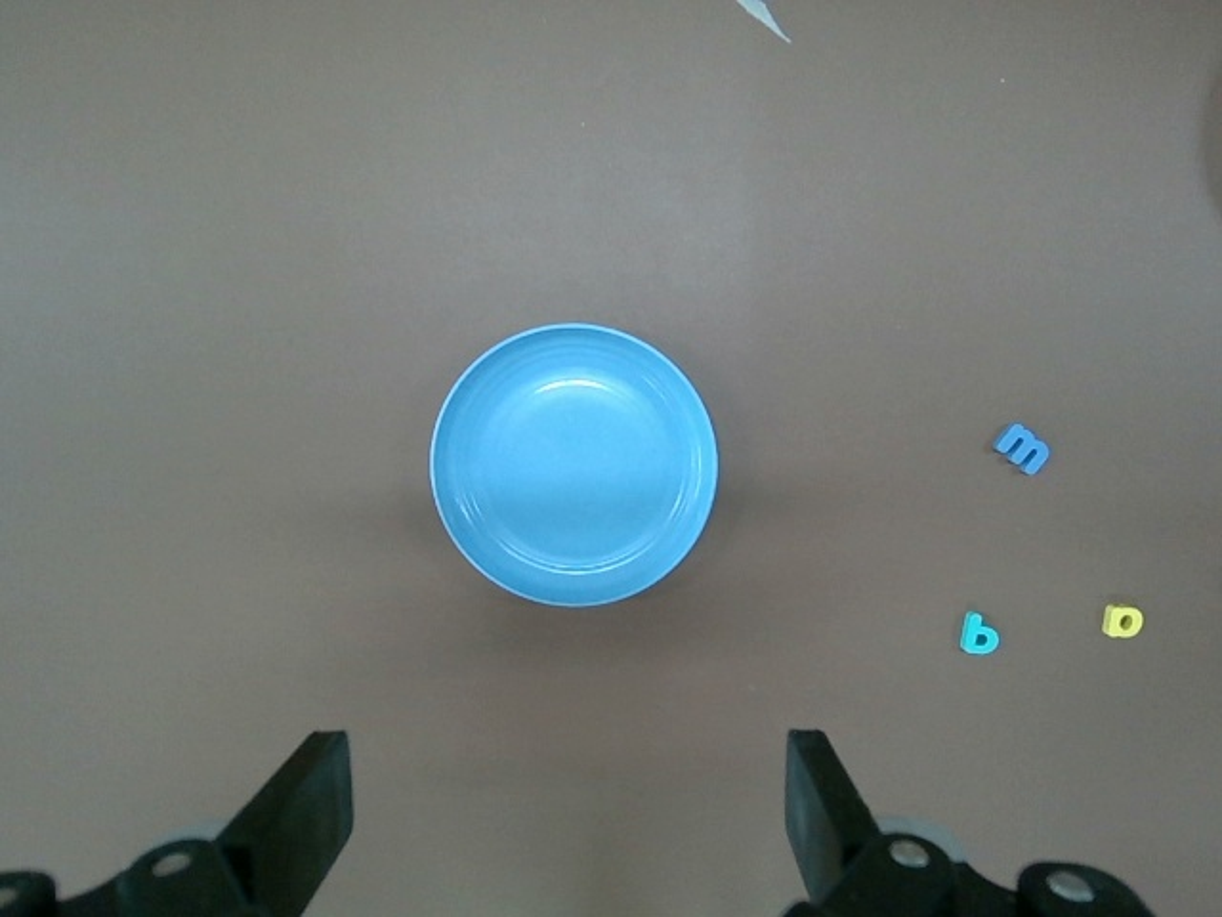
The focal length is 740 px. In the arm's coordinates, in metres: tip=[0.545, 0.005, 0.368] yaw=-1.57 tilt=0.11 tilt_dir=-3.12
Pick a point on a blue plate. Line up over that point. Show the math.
Blue plate: at (575, 447)
Where the gripper would land: (601, 454)
Error right in the image ~ -0.019 m
Error up in the image ~ 0.005 m
Image right, in the arm's axes = (cos(yaw), sin(yaw)) = (cos(-1.57), sin(-1.57)) = (0.001, -1.000)
Image up, in the arm's axes = (-sin(yaw), cos(yaw)) = (1.000, 0.001)
Move = error right * image right + error up * image up = -0.019 * (0.001, -1.000) + 0.005 * (1.000, 0.001) = (0.005, 0.019) m
Goal = tip + move = (0.545, 0.005) + (0.005, 0.019) = (0.550, 0.024) m
Length of the move = sqrt(0.005**2 + 0.019**2) = 0.01965 m
Lined up before the move (within 0.02 m)? 0.01965 < 0.02, so yes
